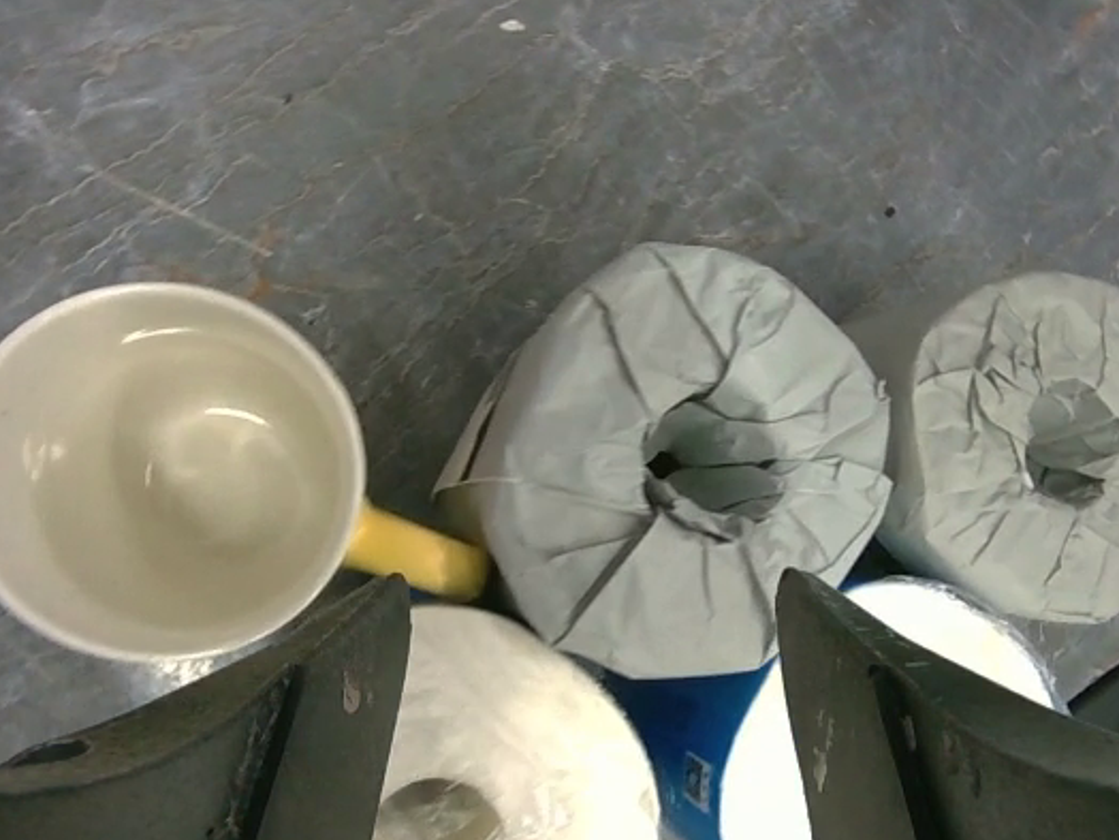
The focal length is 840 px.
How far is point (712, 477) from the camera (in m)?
0.23
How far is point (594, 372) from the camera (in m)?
0.20
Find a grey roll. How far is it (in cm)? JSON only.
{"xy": [678, 445], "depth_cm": 23.4}
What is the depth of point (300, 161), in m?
0.28
